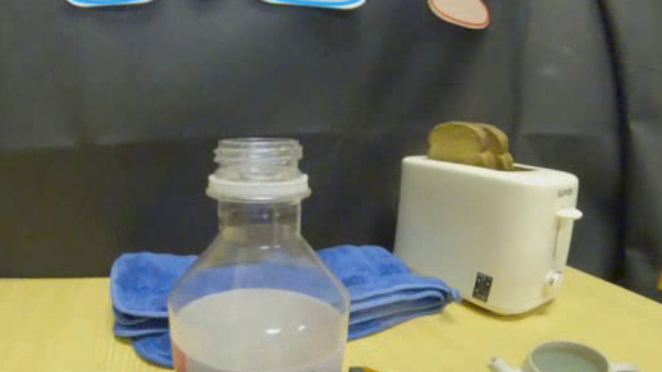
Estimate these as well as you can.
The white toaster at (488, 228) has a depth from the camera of 40.9 centimetres.
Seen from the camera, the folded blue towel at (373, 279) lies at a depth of 44.1 centimetres.
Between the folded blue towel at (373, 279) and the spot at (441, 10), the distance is 46.8 centimetres.
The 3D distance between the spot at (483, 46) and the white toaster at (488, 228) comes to 38.8 centimetres.
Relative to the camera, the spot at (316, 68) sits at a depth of 53.4 centimetres.
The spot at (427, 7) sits 57.3 centimetres from the camera.
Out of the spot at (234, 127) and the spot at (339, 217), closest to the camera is the spot at (234, 127).
